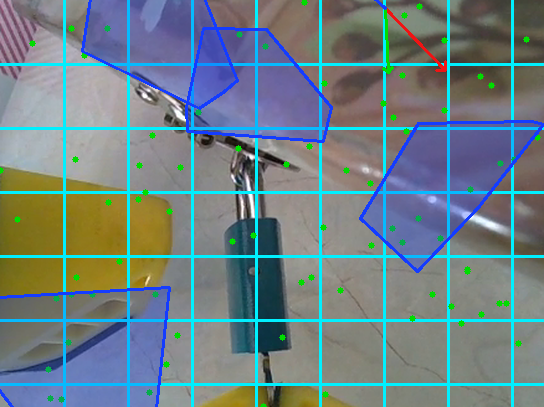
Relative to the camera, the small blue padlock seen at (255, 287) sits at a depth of 9.3 cm.
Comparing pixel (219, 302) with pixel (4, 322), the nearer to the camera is pixel (4, 322).
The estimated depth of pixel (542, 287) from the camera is 10.3 cm.
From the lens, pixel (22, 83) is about 51.1 cm away.
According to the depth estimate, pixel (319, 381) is 13.6 cm from the camera.
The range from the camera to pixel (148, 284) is 12.2 cm.
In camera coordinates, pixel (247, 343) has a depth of 8.9 cm.
